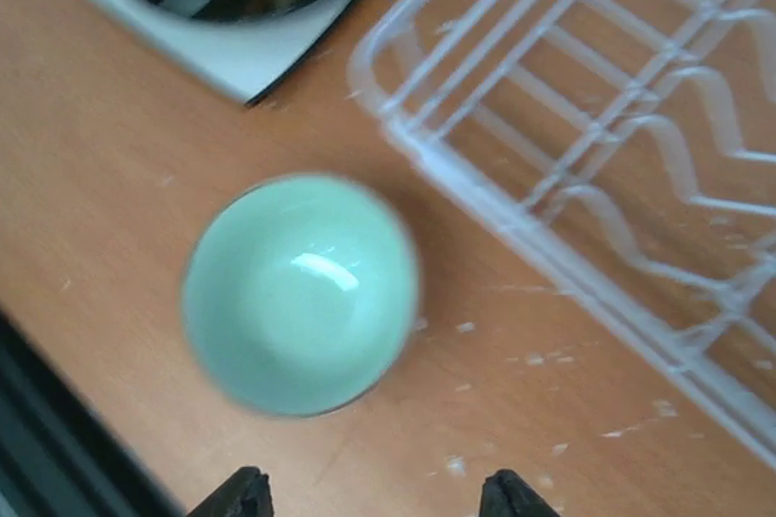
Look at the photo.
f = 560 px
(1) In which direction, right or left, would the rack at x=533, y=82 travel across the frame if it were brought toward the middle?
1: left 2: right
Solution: 1: left
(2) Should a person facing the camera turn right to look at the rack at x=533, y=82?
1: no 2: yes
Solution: 1: no
